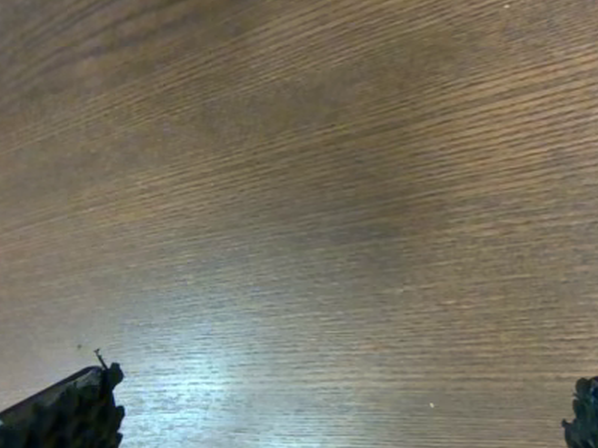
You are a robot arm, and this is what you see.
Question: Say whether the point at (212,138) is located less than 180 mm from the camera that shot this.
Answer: Nope.

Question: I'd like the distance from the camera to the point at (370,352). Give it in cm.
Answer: ~20.3 cm.

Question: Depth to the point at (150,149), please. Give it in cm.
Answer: ~24.8 cm.

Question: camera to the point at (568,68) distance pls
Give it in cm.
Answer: ~15.2 cm.

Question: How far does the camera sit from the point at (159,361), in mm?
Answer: ~266 mm.

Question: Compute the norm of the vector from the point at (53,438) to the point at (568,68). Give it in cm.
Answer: ~16.9 cm.

